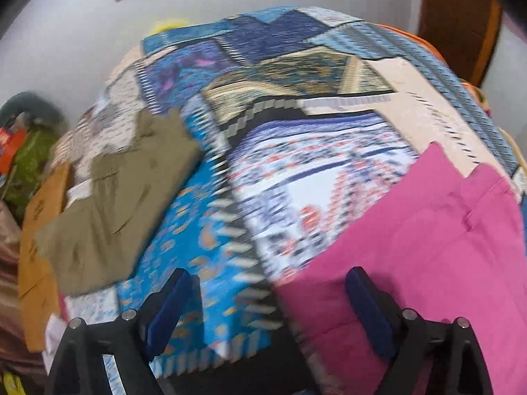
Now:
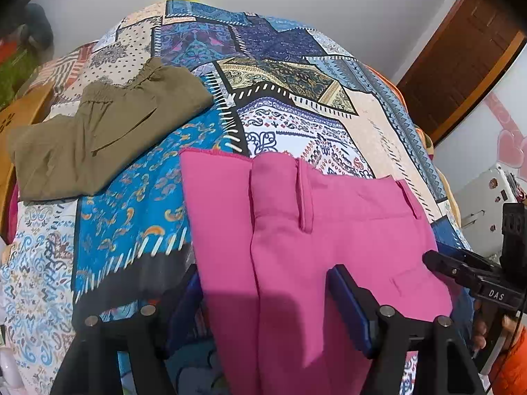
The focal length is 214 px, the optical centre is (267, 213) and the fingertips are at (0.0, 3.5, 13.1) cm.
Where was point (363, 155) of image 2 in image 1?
[418, 153]
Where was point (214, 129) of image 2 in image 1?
[208, 194]
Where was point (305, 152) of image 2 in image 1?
[334, 196]
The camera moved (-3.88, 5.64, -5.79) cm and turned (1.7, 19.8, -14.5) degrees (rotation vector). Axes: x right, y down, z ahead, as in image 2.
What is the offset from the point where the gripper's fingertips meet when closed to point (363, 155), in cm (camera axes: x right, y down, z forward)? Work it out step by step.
In image 1: (418, 153)
Lens distortion: too large to triangulate
Depth by eye ~ 25.8 cm
Right of the camera ~ 12.8 cm
Down from the camera ~ -7.8 cm
From the fingertips = (right, down, depth) - fingertips = (12.8, -7.8, 25.8) - (0.0, 3.5, 13.1) = (12.8, -11.3, 12.7) cm
Is that point where the fingertips would close? no
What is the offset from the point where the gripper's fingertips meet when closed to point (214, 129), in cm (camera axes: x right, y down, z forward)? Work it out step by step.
In image 1: (208, 194)
Lens distortion: small
Corrected for the turn = (208, 194) rotated by (-1.7, -19.8, 14.5) degrees = (125, 171)
Shift in x = 125 - 214 = -89 px
Pixels from centre = 125 - 267 = -142 px
Depth = (focal length * move right - pixels from centre * move ahead) / shift = (214 * (-3.88) - (-142) * (-5.79)) / (-89) = (-830.32 - 822.18) / (-89) = -1652.5 / (-89) = 18.6 cm
Right of the camera ~ -4.9 cm
Down from the camera ~ -7.9 cm
From the fingertips = (right, down, depth) - fingertips = (-4.9, -7.9, 18.6) - (0.0, 3.5, 13.1) = (-4.9, -11.4, 5.5) cm
Is that point where the fingertips would close? no
